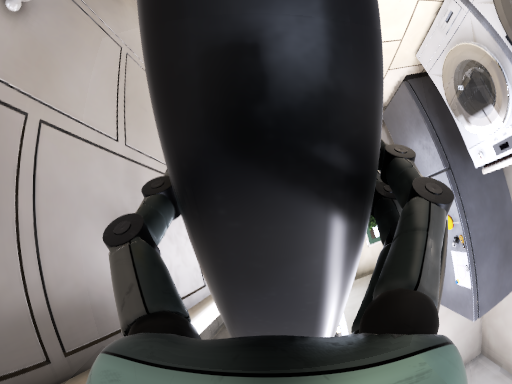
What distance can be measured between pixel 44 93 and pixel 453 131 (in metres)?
2.018

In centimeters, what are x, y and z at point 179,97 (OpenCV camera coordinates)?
(-2.4, -3.0, 6.5)

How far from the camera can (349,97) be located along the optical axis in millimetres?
61

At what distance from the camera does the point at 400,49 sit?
40.65 inches

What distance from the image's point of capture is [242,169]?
0.252 ft

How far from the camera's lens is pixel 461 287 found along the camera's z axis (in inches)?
44.86

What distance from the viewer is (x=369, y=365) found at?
2.4cm

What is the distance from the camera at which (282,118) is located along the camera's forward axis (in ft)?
0.217

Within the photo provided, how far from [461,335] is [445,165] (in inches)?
82.53

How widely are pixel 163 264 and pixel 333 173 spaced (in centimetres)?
6.7

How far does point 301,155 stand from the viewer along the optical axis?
0.072m

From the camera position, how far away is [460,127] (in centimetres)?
94.2

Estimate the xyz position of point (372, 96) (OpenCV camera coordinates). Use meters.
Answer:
(0.038, -0.031, 0.064)

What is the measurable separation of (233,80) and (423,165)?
194.0 centimetres

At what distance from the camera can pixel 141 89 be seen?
36.2cm

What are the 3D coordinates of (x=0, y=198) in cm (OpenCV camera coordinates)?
(-19.0, 0.5, 9.1)

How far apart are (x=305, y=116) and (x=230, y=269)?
8.0 cm

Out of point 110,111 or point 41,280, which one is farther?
point 110,111

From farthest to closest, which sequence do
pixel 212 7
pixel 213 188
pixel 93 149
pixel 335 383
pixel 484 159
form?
pixel 484 159
pixel 93 149
pixel 213 188
pixel 212 7
pixel 335 383

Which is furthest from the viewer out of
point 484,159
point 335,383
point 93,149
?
point 484,159

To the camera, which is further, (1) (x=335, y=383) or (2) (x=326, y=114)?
(2) (x=326, y=114)

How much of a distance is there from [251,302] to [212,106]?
11.0 centimetres

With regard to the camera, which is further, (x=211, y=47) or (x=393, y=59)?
(x=393, y=59)
